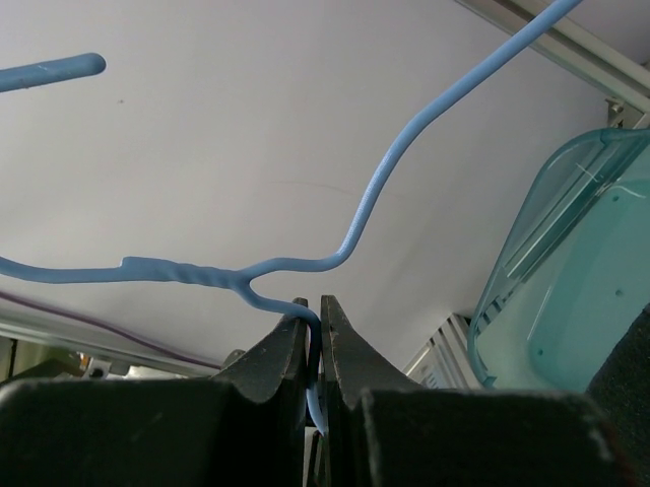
**Question:** From the camera, how far is the surface at (41, 226)?
A: 59.4 cm
B: 89.8 cm
**Answer:** A: 59.4 cm

**Question:** From the camera, how far is the surface at (419, 55)?
A: 109.2 cm
B: 49.7 cm
**Answer:** B: 49.7 cm

**Question:** From the camera, how far is the surface at (490, 220)?
A: 65.1 cm
B: 43.0 cm
**Answer:** A: 65.1 cm

